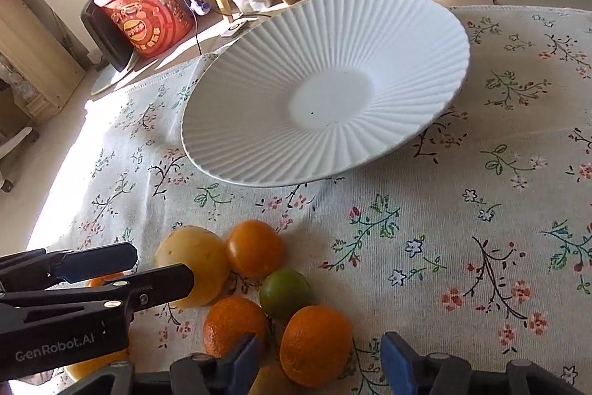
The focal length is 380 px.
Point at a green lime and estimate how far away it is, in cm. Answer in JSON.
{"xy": [285, 292], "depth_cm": 18.8}
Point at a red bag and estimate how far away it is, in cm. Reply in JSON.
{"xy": [145, 25], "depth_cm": 106.8}
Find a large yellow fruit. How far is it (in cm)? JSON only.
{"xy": [193, 258], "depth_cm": 20.3}
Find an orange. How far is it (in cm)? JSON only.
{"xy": [316, 352], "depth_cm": 15.8}
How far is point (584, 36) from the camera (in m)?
0.217
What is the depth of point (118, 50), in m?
1.117
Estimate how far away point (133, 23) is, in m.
1.045
